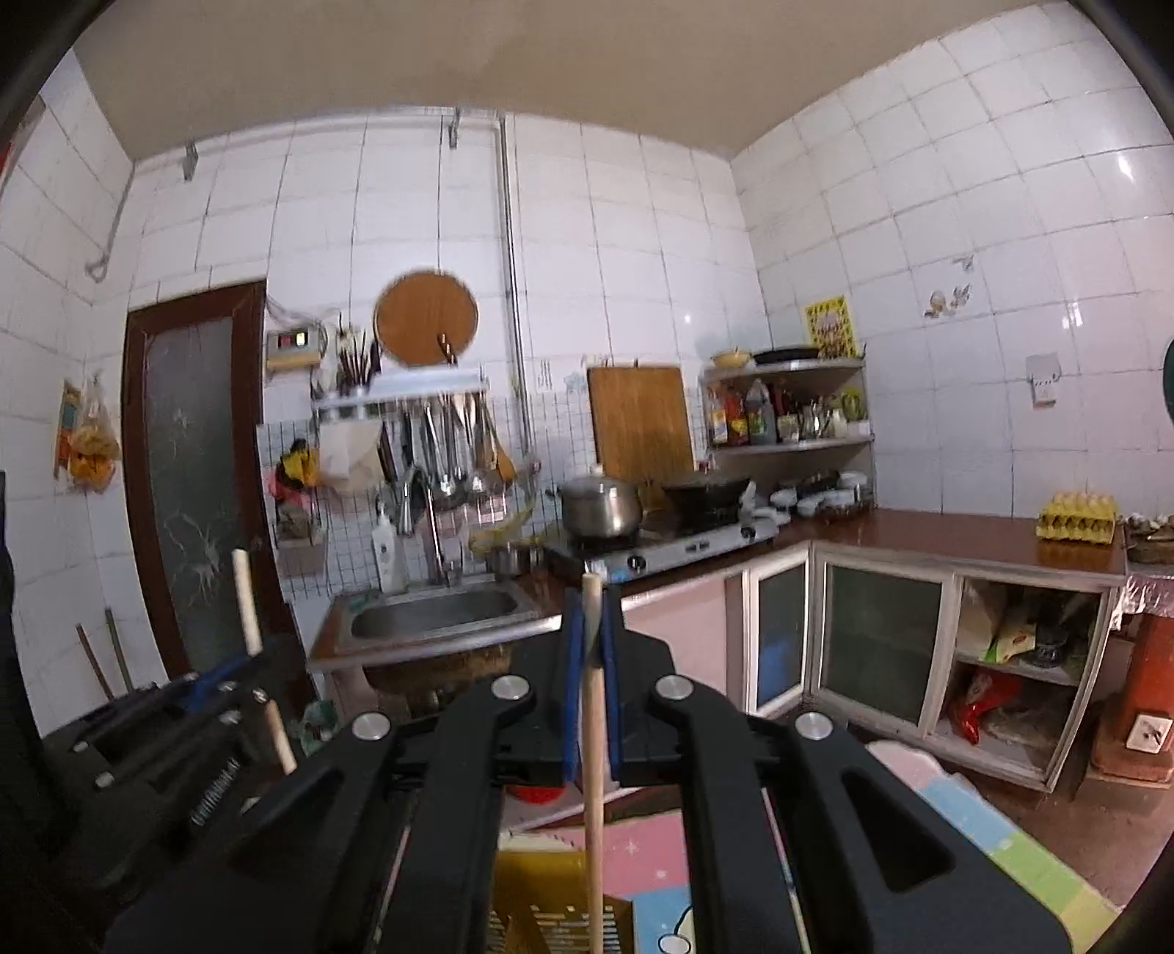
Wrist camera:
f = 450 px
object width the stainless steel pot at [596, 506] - 23 cm
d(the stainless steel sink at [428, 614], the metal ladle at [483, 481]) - 50 cm
